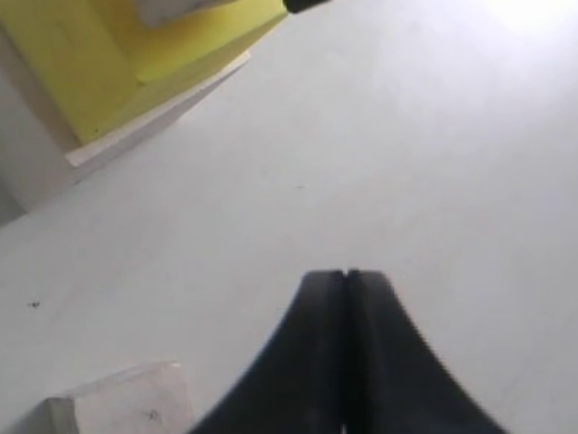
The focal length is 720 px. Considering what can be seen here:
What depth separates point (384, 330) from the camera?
9.6 cm

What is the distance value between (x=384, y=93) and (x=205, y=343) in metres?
0.169

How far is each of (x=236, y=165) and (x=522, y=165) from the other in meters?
0.195

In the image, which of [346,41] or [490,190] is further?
[490,190]

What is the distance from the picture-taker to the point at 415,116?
407mm

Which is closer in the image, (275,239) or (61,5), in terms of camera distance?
(61,5)

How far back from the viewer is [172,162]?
33.3 centimetres

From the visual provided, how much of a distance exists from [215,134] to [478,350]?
184 millimetres

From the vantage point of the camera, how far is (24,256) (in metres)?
0.297

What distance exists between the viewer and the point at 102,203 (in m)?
0.315

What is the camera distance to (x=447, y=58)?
0.430 meters

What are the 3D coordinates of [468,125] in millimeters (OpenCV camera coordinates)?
(108, -54, 426)

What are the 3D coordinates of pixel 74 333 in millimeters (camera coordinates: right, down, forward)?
(-84, 45, 301)

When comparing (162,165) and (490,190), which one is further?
(490,190)

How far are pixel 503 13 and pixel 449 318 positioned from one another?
209 mm

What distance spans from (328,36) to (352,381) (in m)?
0.314

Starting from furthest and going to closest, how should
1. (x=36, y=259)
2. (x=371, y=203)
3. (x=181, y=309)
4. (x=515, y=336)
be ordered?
(x=515, y=336) > (x=371, y=203) > (x=181, y=309) > (x=36, y=259)

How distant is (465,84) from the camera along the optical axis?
432 mm

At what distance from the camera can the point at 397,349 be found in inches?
3.60

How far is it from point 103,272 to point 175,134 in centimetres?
7.0

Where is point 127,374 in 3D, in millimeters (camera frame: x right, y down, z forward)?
(-59, 57, 285)

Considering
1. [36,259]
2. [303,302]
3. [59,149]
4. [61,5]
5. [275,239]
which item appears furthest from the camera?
[275,239]

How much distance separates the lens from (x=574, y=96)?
48.0cm
